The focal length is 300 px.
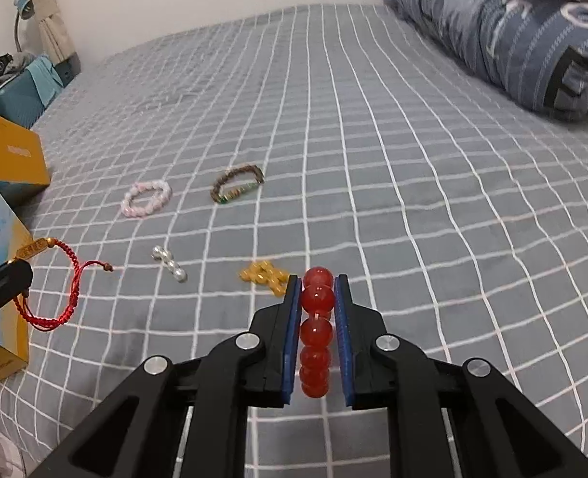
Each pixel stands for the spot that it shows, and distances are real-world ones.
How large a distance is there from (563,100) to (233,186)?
0.535 m

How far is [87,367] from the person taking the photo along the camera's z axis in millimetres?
212

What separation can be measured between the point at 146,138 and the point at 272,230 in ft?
1.232

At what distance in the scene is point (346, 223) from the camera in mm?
282

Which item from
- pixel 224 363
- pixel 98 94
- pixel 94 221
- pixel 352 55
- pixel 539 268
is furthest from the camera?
pixel 98 94

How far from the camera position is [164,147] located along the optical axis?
0.449 meters

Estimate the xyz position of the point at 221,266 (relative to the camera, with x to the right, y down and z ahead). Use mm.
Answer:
(-68, 26, 273)

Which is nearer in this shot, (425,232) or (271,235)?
(425,232)

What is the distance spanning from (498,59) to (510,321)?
1.640 ft

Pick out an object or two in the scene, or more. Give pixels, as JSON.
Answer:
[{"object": "red bead bracelet", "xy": [315, 332]}, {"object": "smaller orange box", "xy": [17, 156]}]

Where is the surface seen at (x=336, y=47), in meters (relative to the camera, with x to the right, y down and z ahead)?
(0.107, -0.525, 0.687)

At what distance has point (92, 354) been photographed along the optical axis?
222mm

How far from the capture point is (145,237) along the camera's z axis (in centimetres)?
30.9

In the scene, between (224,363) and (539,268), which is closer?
(224,363)

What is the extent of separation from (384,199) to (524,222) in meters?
0.156

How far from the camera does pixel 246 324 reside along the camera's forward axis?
0.232m

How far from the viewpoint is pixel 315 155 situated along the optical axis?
36.2 centimetres

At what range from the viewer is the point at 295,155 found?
368 mm
